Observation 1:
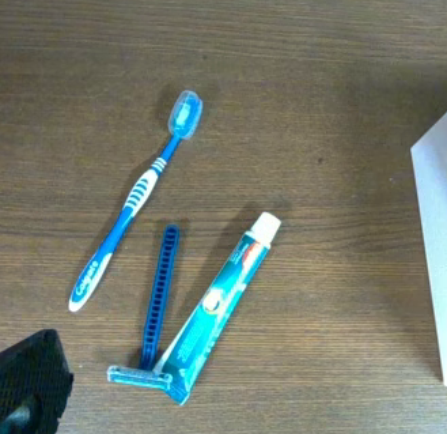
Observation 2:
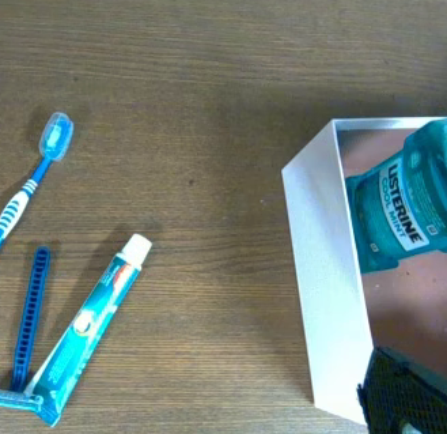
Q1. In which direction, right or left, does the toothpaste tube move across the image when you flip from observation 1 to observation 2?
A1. left

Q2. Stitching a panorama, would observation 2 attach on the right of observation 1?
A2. yes

